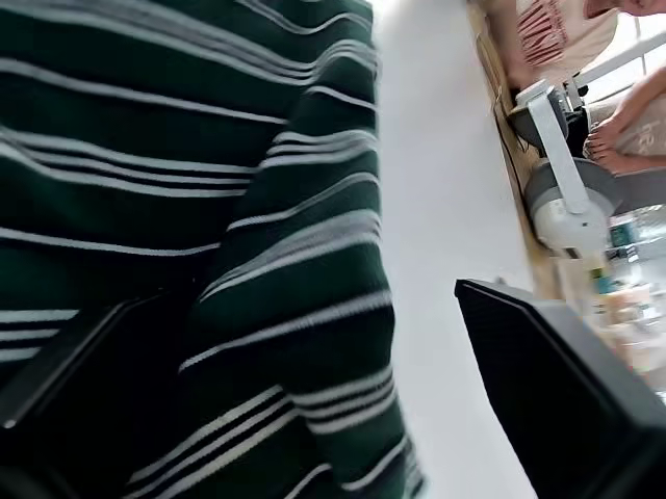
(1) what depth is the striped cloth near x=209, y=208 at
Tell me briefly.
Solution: The depth is 9.9 cm.
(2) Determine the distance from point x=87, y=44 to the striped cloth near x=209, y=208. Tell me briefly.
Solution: Straight line: 4.9 cm.
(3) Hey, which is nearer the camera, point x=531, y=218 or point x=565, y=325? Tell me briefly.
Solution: That would be point x=565, y=325.
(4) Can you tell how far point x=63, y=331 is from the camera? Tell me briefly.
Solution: Approximately 6.1 cm.
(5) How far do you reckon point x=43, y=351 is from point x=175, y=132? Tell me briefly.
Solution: My estimate is 6.5 cm.
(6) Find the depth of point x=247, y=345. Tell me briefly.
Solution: Point x=247, y=345 sits about 8.1 cm away.
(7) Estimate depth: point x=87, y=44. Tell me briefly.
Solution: It's about 7.8 cm away.
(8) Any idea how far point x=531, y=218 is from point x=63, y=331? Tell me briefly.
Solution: Just about 52.0 cm.
